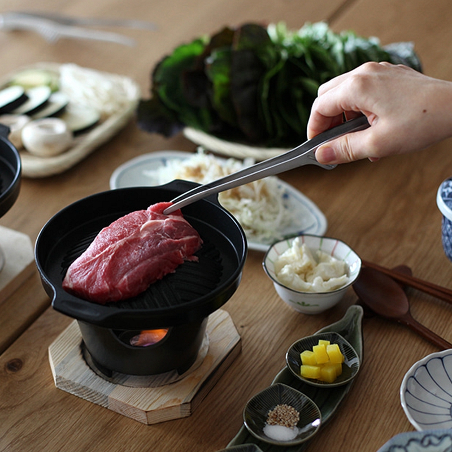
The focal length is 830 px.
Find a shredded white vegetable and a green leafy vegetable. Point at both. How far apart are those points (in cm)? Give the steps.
Shredded white vegetable: pixel (239, 199), depth ≈ 84.6 cm
Green leafy vegetable: pixel (257, 81), depth ≈ 89.7 cm
Difference across the image ≈ 13.1 cm
Depth difference = 89.7 − 84.6 = 5.1 cm
Straight-line distance = √(difference across the image² + depth difference²) = √(13.1² + 5.1²) = 14.1 cm
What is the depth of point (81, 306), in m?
0.583
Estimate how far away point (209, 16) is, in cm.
121.9
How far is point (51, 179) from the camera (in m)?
0.917
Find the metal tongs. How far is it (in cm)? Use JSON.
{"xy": [270, 165], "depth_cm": 63.9}
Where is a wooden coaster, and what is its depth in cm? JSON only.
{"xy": [145, 398], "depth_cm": 65.0}
